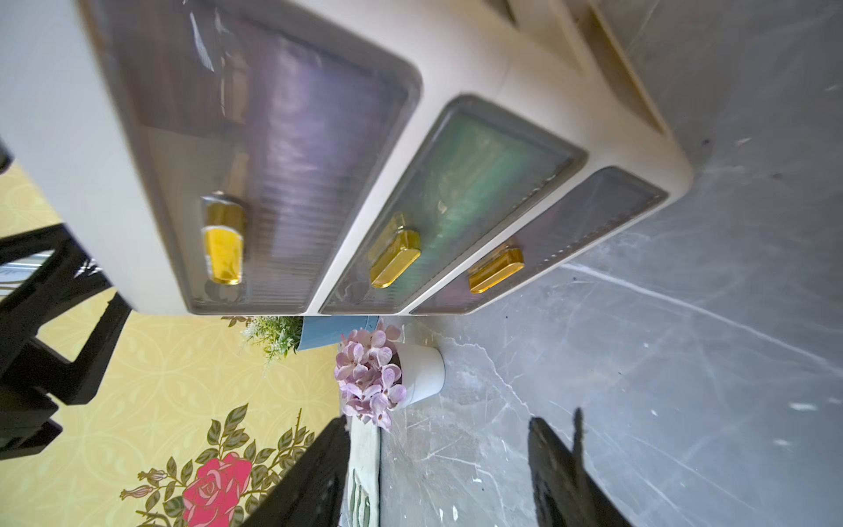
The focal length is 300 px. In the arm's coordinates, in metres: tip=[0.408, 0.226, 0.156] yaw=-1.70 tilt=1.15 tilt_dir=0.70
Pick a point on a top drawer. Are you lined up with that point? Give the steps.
Top drawer: at (319, 150)
Where the gripper would land, going straight down: (654, 391)
Error right in the picture: about -0.004 m
Error up in the picture: about 0.082 m
Picture right, in the arm's axes = (cos(yaw), sin(yaw)) = (cos(-1.70), sin(-1.70)) = (-0.129, -0.992)
Picture up, in the arm's axes = (-sin(yaw), cos(yaw)) = (0.992, -0.129)
Move = error right * picture right + error up * picture up = -0.004 * (-0.129, -0.992) + 0.082 * (0.992, -0.129) = (0.082, -0.007) m
Goal = tip + move = (0.408, 0.226) + (0.082, -0.007) = (0.490, 0.219) m
Length of the move = sqrt(0.082^2 + (-0.007)^2) = 0.082 m
Lined up (within 0.02 m)? 0.082 >= 0.02, so no
